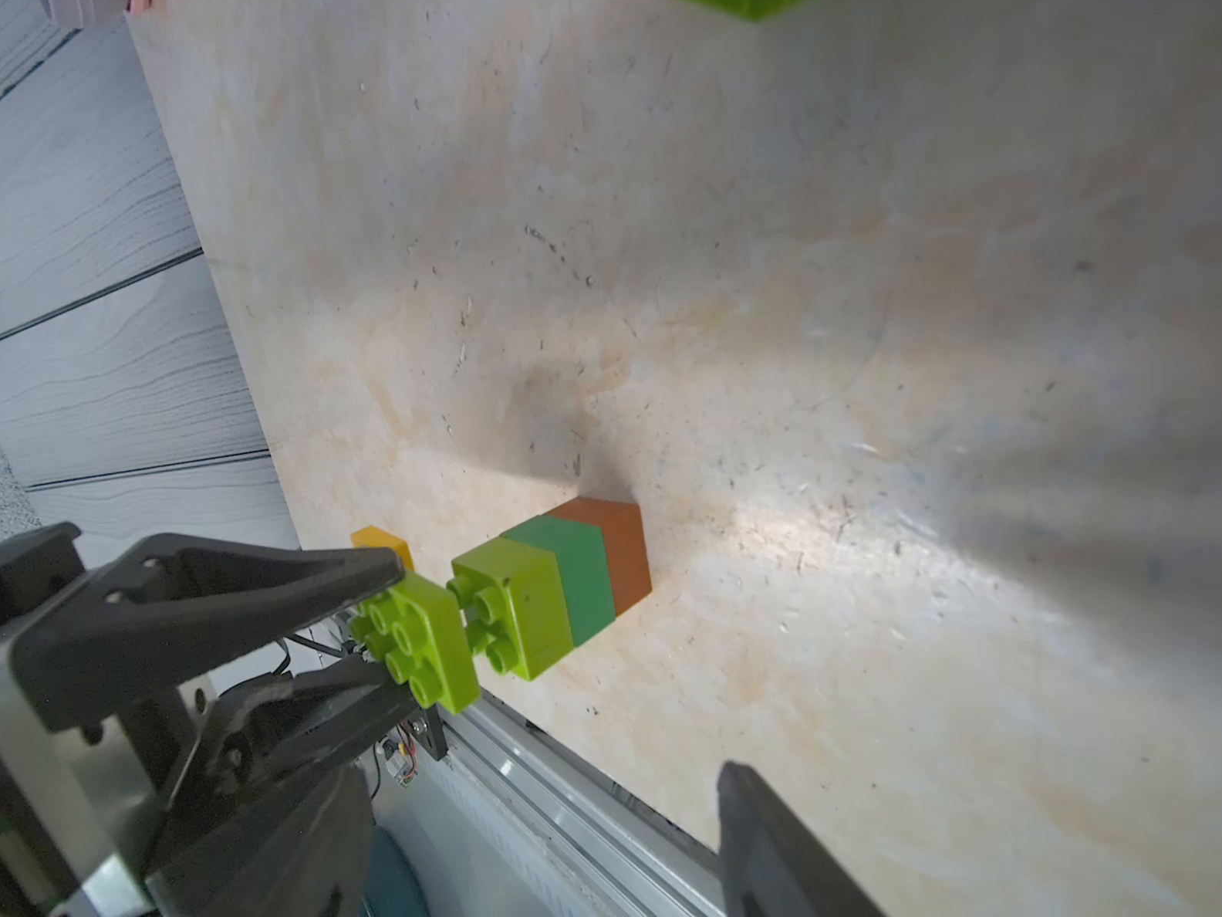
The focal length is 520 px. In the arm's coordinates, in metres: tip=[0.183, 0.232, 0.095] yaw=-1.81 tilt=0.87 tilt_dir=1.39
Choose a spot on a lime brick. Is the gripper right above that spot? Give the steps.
Lime brick: pixel (408, 625)
Spot straight below the gripper: (780, 581)
Error right in the image ≈ -0.055 m
Error up in the image ≈ -0.005 m
Image right, in the arm's axes = (cos(yaw), sin(yaw)) = (cos(-1.81), sin(-1.81)) = (-0.237, -0.972)
Image up, in the arm's axes = (-sin(yaw), cos(yaw)) = (0.972, -0.237)
Move = error right × image right + error up × image up = -0.055 × (-0.237, -0.972) + (-0.005) × (0.972, -0.237) = (0.008, 0.055) m
Target = tip + move = (0.183, 0.232) + (0.008, 0.055) = (0.191, 0.287) m
Length of the move = √(0.008² + 0.055²) = 0.056 m
Lined up (within 0.02 m)? 0.056 ≥ 0.02, so no
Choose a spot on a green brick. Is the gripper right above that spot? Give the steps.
Green brick: pixel (505, 574)
Spot straight below the gripper: (780, 581)
Error right in the image ≈ -0.051 m
Error up in the image ≈ -0.001 m
Image right, in the arm's axes = (cos(yaw), sin(yaw)) = (cos(-1.81), sin(-1.81)) = (-0.237, -0.972)
Image up, in the arm's axes = (-sin(yaw), cos(yaw)) = (0.972, -0.237)
Move = error right × image right + error up × image up = -0.051 × (-0.237, -0.972) + (-0.001) × (0.972, -0.237) = (0.011, 0.050) m
Target = tip + move = (0.183, 0.232) + (0.011, 0.050) = (0.194, 0.282) m
Length of the move = √(0.011² + 0.050²) = 0.051 m
Lined up (within 0.02 m)? 0.051 ≥ 0.02, so no
